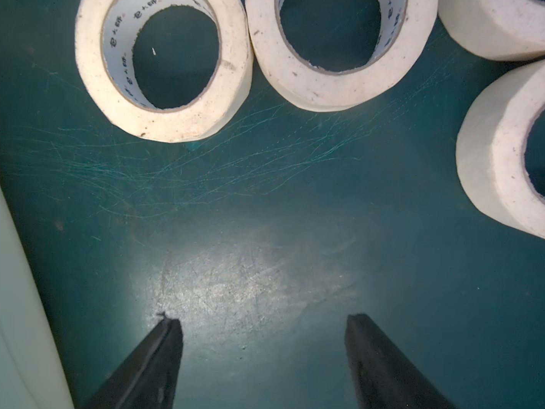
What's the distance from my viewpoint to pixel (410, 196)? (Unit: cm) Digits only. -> 21.7
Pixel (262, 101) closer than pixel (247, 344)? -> yes
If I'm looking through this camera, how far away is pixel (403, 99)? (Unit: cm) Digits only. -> 20.3
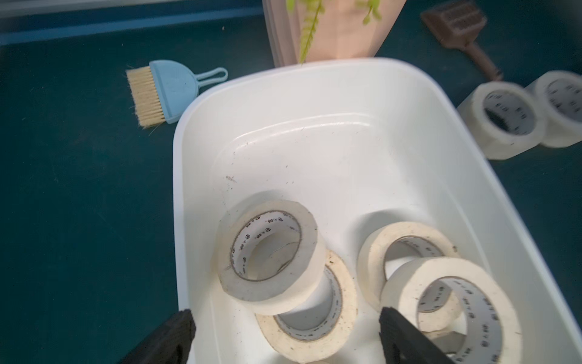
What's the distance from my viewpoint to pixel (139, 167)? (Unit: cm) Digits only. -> 29.1
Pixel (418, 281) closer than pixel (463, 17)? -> yes
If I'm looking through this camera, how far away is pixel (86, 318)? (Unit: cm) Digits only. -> 23.6
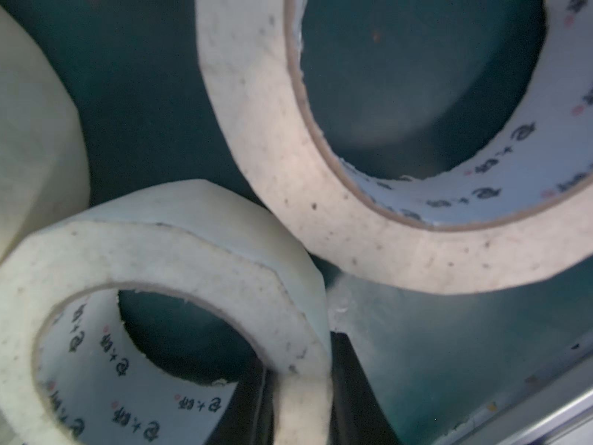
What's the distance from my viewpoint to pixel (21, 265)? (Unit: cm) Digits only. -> 6.7
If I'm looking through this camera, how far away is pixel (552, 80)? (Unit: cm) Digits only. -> 7.7
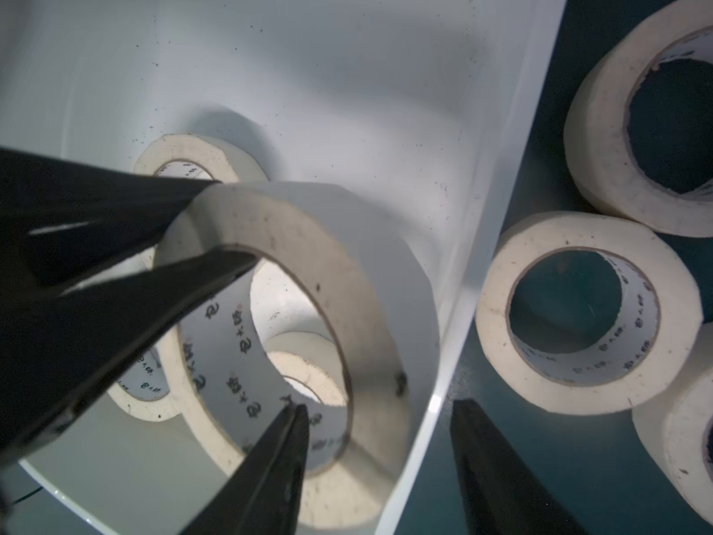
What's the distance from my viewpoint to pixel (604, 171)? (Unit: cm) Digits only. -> 15.6
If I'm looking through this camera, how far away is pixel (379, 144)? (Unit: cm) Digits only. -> 21.8
